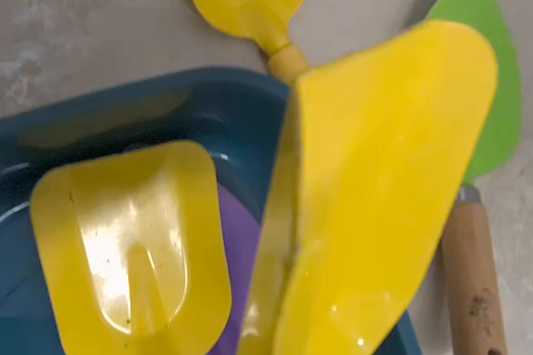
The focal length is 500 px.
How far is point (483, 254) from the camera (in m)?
0.230
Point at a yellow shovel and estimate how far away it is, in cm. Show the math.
Position in the image: (123, 211)
Edges: (61, 339), (230, 302)
Size in the image = sqrt((230 - 61)**2 + (339 - 302)**2) = 173 px
Real size ~ 6.5 cm
Depth = focal length * real size / size in the image = 500 * 6.5 / 173 = 18.8 cm
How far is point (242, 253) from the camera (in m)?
0.212
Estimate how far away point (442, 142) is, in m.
0.091
